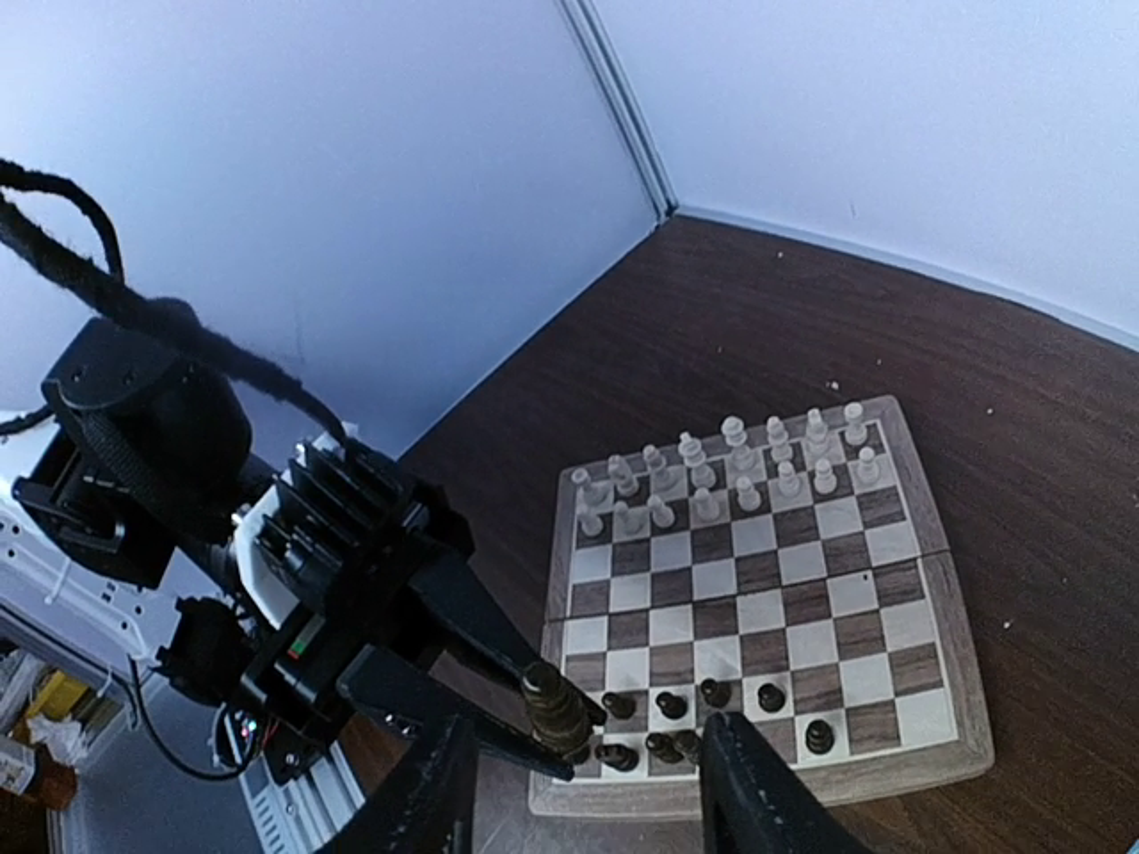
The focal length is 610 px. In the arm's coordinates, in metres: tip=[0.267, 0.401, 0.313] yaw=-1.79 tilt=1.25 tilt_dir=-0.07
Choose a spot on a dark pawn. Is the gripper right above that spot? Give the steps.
Dark pawn: pixel (618, 757)
Where the gripper would land: (788, 845)
Gap right in the picture ≈ -0.085 m
Gap up in the picture ≈ 0.063 m
Picture right, in the arm's axes = (cos(yaw), sin(yaw)) = (cos(-1.79), sin(-1.79)) = (-0.217, -0.976)
Picture up, in the arm's axes = (-sin(yaw), cos(yaw)) = (0.976, -0.217)
Move = gap right · picture right + gap up · picture up = -0.085 · (-0.217, -0.976) + 0.063 · (0.976, -0.217) = (0.080, 0.069) m
Goal = tip + move = (0.267, 0.401) + (0.080, 0.069) = (0.347, 0.470) m
Distance to move = √(0.080² + 0.069²) = 0.106 m
Lined up (within 0.02 m)? 0.106 ≥ 0.02, so no
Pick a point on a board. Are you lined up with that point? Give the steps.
Board: pixel (824, 596)
Where the gripper would land: (788, 845)
Gap right in the picture ≈ 0.051 m
Gap up in the picture ≈ 0.149 m
Picture right, in the arm's axes = (cos(yaw), sin(yaw)) = (cos(-1.79), sin(-1.79)) = (-0.217, -0.976)
Picture up, in the arm's axes = (-sin(yaw), cos(yaw)) = (0.976, -0.217)
Move = gap right · picture right + gap up · picture up = 0.051 · (-0.217, -0.976) + 0.149 · (0.976, -0.217) = (0.134, -0.082) m
Goal = tip + move = (0.267, 0.401) + (0.134, -0.082) = (0.401, 0.319) m
Distance to move = √(0.134² + (-0.082)²) = 0.157 m
Lined up (within 0.02 m)? 0.157 ≥ 0.02, so no
